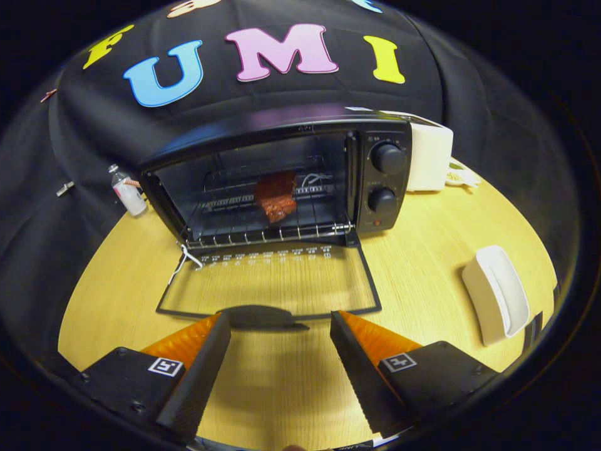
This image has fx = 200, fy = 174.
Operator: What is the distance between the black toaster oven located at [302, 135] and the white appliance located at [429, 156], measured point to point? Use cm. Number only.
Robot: 27
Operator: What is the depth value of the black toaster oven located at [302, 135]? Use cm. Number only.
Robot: 18
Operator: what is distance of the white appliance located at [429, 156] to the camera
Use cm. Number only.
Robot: 30
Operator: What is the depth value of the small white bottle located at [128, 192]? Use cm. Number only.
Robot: 40
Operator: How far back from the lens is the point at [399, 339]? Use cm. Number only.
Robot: 9
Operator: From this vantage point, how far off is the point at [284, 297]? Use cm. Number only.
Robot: 24
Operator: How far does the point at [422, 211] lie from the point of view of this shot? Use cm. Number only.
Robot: 33
